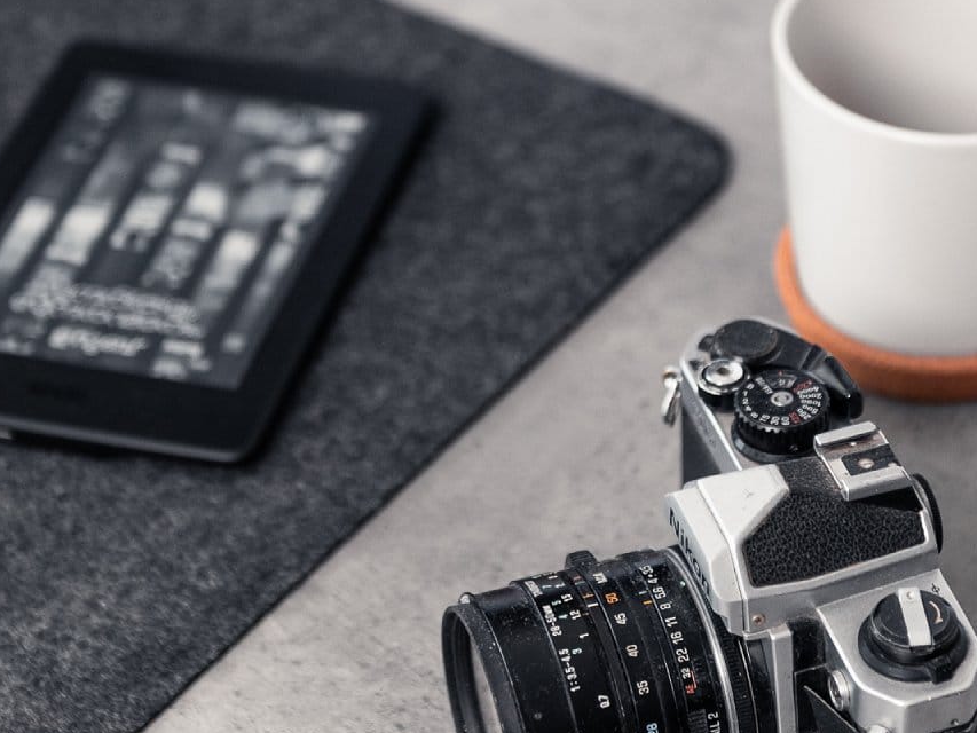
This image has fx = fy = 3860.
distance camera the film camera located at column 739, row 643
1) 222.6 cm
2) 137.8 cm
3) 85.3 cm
3
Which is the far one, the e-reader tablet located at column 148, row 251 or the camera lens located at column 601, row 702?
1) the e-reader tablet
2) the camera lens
1
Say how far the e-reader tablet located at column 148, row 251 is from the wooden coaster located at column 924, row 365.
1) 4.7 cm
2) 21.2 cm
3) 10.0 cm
2
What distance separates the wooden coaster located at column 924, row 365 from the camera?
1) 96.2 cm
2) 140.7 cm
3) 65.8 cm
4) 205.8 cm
1
